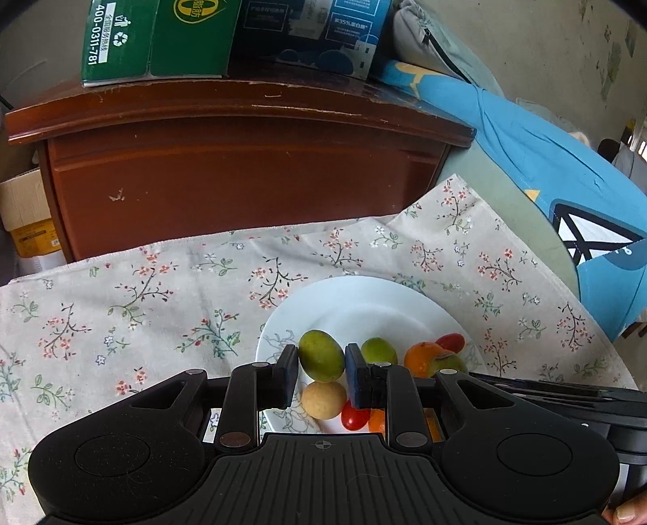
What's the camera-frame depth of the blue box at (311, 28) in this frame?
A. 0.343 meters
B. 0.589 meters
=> A
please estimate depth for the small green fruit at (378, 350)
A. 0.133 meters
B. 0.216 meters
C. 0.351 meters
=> B
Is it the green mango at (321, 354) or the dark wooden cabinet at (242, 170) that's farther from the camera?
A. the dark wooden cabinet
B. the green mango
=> A
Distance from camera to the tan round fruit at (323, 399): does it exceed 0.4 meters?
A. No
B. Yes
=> A
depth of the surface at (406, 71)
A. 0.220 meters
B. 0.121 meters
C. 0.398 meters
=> C
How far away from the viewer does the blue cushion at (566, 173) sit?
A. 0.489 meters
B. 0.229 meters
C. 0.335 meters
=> B
